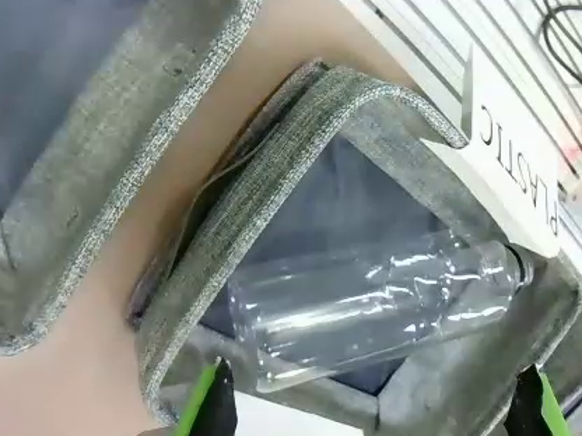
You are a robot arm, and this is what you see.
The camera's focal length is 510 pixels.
| pixel <161, 123> vs pixel <384, 417> farther | Pixel <384, 417>. |
| camera-to-pixel <49, 168> distance | 10.3 inches. |
| Distance (pixel <335, 292>, pixel <161, 123>) | 8.0 inches. |
| pixel <335, 292> camera depth | 14.2 inches. |
| distance from camera to pixel <45, 232> | 9.9 inches. |
